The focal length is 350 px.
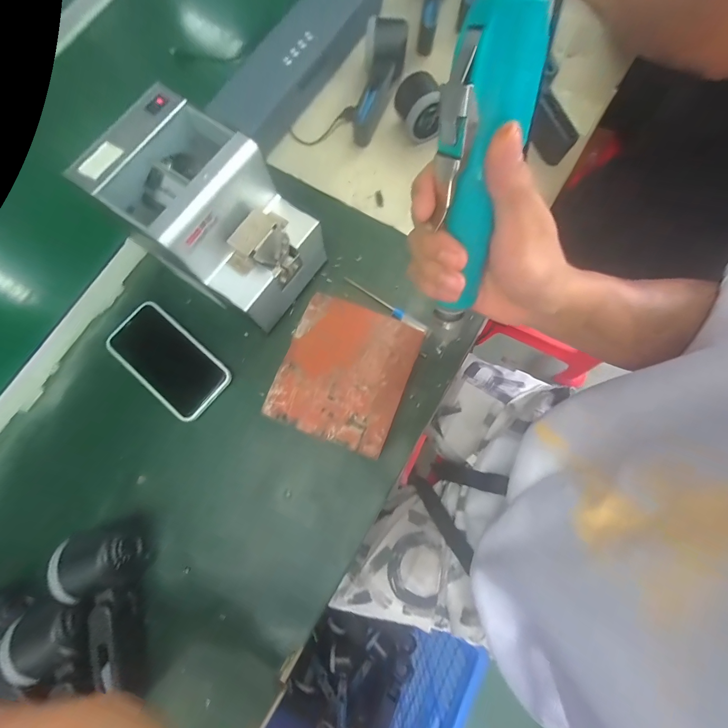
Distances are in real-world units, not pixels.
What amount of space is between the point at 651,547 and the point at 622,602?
42 mm

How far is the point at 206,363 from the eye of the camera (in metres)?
0.399

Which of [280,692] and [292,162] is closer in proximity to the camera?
[280,692]

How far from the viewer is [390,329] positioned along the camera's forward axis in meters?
0.371

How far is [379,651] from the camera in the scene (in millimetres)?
863

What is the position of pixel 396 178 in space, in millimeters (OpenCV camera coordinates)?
(43, -242, 450)

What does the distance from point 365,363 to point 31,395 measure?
38.7 centimetres

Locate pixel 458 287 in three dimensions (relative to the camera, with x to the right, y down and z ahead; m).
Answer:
(0.060, -0.049, 0.221)

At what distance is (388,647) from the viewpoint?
0.872 meters

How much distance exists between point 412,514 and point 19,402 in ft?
1.718

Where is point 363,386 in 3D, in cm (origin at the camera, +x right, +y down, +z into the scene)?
(-0.1, 2.4, 36.0)

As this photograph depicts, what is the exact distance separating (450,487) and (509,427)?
0.129 metres

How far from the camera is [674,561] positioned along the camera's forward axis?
0.216 m

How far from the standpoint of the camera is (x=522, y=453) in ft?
1.318

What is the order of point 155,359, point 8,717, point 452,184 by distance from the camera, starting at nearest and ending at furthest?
point 452,184
point 8,717
point 155,359

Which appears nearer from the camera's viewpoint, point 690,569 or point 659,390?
point 690,569

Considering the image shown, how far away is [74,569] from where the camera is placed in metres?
0.315

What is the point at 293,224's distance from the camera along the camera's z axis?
359 millimetres

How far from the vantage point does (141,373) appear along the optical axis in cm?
39.8

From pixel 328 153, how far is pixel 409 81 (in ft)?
0.422

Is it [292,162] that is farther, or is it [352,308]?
[292,162]

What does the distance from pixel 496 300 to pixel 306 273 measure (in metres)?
0.234

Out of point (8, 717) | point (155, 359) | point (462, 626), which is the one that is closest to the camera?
point (8, 717)
